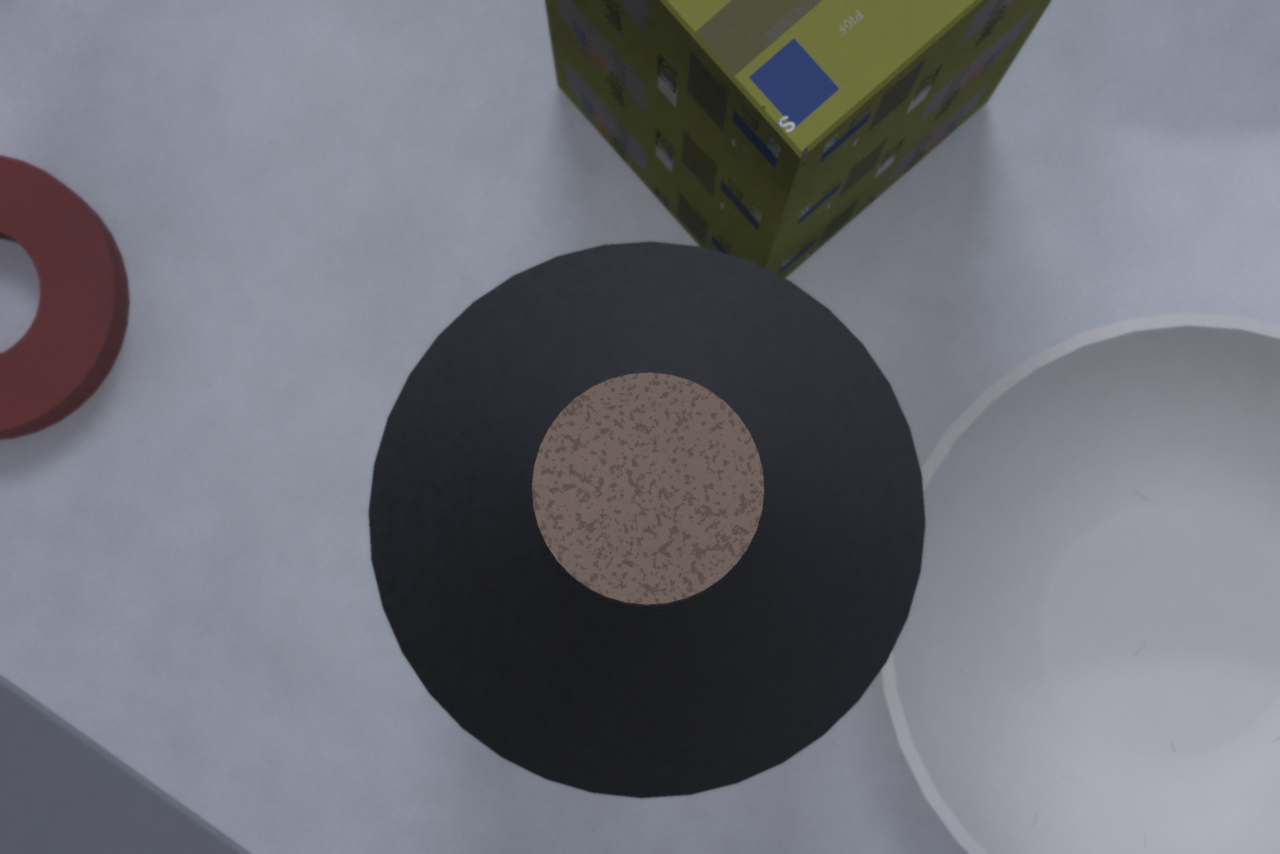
Please determine how far apart the bottle at column 646, row 519 and pixel column 234, row 821 are. Answer: Around 33 centimeters.
Determine the distance from pixel column 68, row 239 to pixel column 1120, row 665. Answer: Around 27 centimeters.
How far back from the lens is the bottle at column 646, row 519? Answer: Around 35 centimeters.
